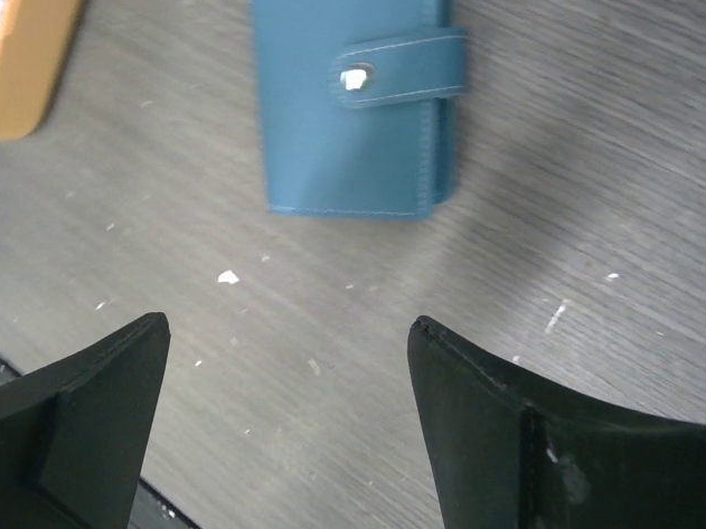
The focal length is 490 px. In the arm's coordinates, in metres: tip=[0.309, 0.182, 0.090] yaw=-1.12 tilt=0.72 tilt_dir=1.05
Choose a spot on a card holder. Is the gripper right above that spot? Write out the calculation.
Card holder: at (360, 50)
Going straight down, the gripper lands at: (364, 261)
Offset right in the picture ≈ 0.004 m
Offset up in the picture ≈ 0.084 m
Picture right, in the arm's axes = (cos(yaw), sin(yaw)) = (cos(-1.12), sin(-1.12)) = (0.436, -0.900)
Picture up, in the arm's axes = (-sin(yaw), cos(yaw)) = (0.900, 0.436)
Move = offset right · picture right + offset up · picture up = 0.004 · (0.436, -0.900) + 0.084 · (0.900, 0.436) = (0.077, 0.033) m
Goal = tip + move = (0.309, 0.182) + (0.077, 0.033) = (0.386, 0.215) m
Distance to move = √(0.077² + 0.033²) = 0.084 m
Lined up (within 0.02 m)? 0.084 ≥ 0.02, so no
